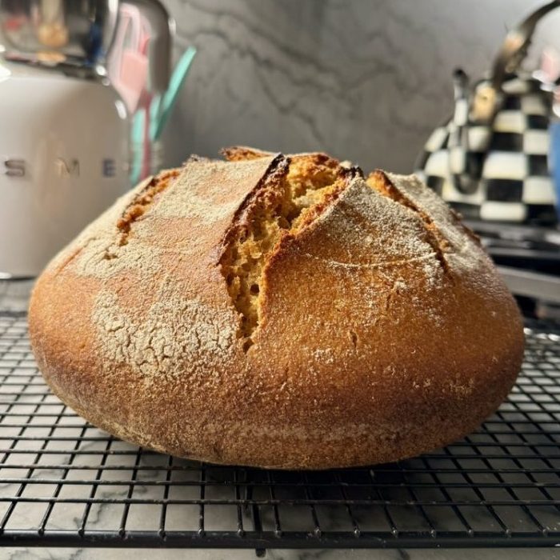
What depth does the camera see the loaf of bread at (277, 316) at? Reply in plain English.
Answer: The depth is 40.8 centimeters.
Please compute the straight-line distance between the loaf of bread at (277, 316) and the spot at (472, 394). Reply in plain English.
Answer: Approximately 9.3 centimeters.
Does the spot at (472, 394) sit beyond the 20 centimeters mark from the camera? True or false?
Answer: true
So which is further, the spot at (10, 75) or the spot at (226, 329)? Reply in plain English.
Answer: That's the spot at (10, 75).
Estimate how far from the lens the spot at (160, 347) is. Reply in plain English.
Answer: 40.6 centimeters, roughly.
